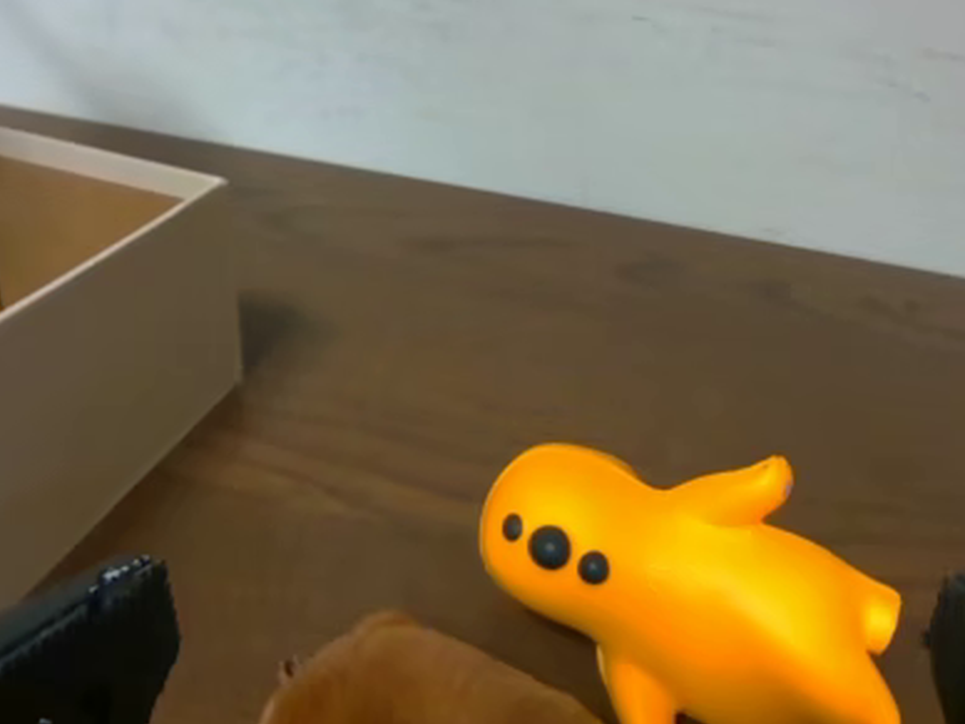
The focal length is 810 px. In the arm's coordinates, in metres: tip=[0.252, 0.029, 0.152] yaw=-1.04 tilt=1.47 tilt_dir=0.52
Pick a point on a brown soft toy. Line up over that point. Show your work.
Brown soft toy: at (399, 710)
Where the gripper would land: below the picture
Error right in the picture ≈ -0.027 m
Error up in the picture ≈ 0.059 m
Picture right, in the arm's axes = (cos(yaw), sin(yaw)) = (cos(-1.04), sin(-1.04)) = (0.506, -0.862)
Picture up, in the arm's axes = (-sin(yaw), cos(yaw)) = (0.862, 0.506)
Move = error right * picture right + error up * picture up = -0.027 * (0.506, -0.862) + 0.059 * (0.862, 0.506) = (0.037, 0.053) m
New position = tip + move = (0.252, 0.029) + (0.037, 0.053) = (0.289, 0.082) m
Length of the move = sqrt(0.037^2 + 0.053^2) = 0.065 m
Lined up before the move (within 0.02 m)? 0.065 >= 0.02, so no
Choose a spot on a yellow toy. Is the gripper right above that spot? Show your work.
Yellow toy: at (732, 618)
Where the gripper would land: below the picture
Error right in the picture ≈ 0.064 m
Error up in the picture ≈ 0.097 m
Picture right, in the arm's axes = (cos(yaw), sin(yaw)) = (cos(-1.04), sin(-1.04)) = (0.506, -0.862)
Picture up, in the arm's axes = (-sin(yaw), cos(yaw)) = (0.862, 0.506)
Move = error right * picture right + error up * picture up = 0.064 * (0.506, -0.862) + 0.097 * (0.862, 0.506) = (0.116, -0.006) m
New position = tip + move = (0.252, 0.029) + (0.116, -0.006) = (0.368, 0.023) m
Length of the move = sqrt(0.116^2 + (-0.006)^2) = 0.116 m
Lined up (within 0.02 m)? 0.116 >= 0.02, so no
